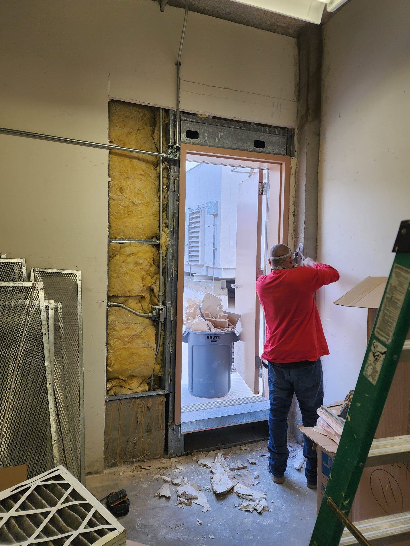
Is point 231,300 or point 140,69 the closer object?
point 140,69

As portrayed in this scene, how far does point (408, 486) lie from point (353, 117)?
7.17ft

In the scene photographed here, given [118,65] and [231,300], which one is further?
[231,300]

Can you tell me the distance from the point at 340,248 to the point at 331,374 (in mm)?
954

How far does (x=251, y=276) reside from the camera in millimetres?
3217

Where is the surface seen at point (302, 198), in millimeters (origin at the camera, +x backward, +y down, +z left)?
(-2742, -616, -797)

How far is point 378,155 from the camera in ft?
6.92

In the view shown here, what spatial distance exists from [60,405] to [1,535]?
3.23 feet

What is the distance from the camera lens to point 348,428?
773 millimetres

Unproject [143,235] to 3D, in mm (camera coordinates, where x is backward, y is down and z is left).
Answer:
(-2530, -281, 458)

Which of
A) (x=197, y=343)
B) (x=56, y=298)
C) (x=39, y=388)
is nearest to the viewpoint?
(x=39, y=388)

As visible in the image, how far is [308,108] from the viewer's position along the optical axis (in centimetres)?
270

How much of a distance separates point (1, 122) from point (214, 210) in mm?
4229

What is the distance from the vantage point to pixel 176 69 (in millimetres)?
2417

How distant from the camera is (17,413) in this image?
5.63 ft

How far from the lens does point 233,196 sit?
235 inches

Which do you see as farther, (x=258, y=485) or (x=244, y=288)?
(x=244, y=288)

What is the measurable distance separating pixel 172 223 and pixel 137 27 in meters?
1.37

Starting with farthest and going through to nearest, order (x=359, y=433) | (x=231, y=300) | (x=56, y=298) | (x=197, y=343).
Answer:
(x=231, y=300) > (x=197, y=343) > (x=56, y=298) > (x=359, y=433)

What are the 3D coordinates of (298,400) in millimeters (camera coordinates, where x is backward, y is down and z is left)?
(-2371, 891, -652)

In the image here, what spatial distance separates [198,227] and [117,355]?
4.82 meters

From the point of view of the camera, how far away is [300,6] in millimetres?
1693

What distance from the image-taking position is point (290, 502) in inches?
84.9
